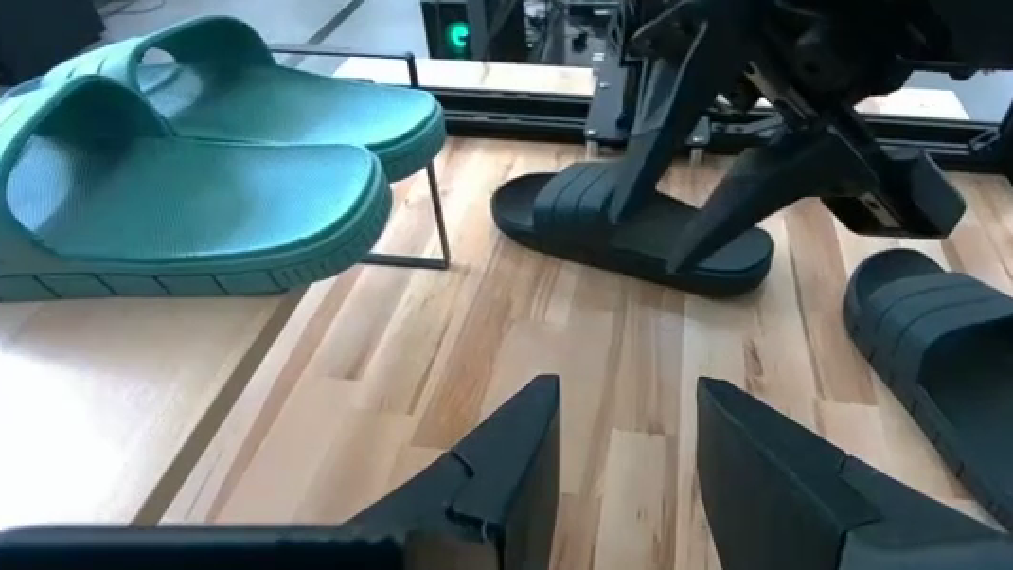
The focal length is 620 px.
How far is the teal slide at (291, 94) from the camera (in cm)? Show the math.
Actual span ~ 20.0 cm
Edges: (89, 51), (444, 127)
Span in the image = sqrt((444 - 89)**2 + (127 - 51)**2) = 363 px
Distance = focal length * actual span / span in the image = 620 * 20.0 / 363 = 34.2 cm
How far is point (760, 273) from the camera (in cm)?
48.7
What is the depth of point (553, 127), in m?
0.664
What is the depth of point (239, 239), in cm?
26.8
